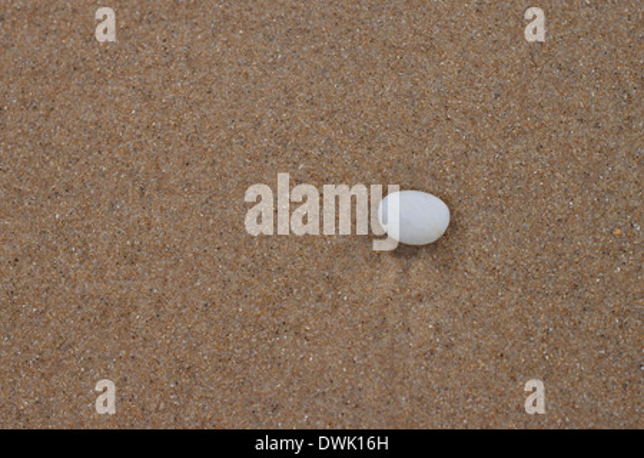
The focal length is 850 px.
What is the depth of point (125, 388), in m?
0.35
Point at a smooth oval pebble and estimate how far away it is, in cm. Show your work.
Position in the image: (414, 216)
Edge pixels: (378, 211), (448, 222)
Size in pixels = sqrt((448 - 378)^2 + (222 - 211)^2) = 71 px
Actual size: about 2.9 cm
Distance = focal length * actual size / size in pixels = 850 * 2.9 / 71 = 34.7 cm
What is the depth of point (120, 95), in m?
0.37
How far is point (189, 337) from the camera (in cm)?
35.3
